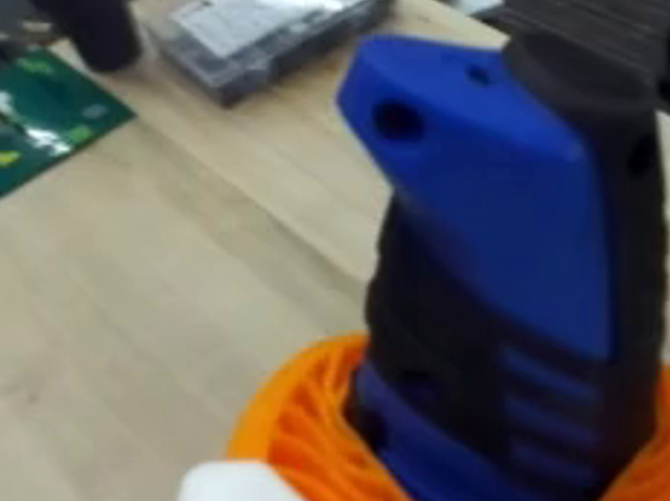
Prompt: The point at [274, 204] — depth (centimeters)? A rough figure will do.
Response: 81

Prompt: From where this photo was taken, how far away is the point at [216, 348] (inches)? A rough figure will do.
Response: 28

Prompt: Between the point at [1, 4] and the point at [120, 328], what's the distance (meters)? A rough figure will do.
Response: 0.65

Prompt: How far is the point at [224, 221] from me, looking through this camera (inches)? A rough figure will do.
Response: 32

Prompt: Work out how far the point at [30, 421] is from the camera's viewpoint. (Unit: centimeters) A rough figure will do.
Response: 71

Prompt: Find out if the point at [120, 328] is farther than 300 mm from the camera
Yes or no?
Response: yes

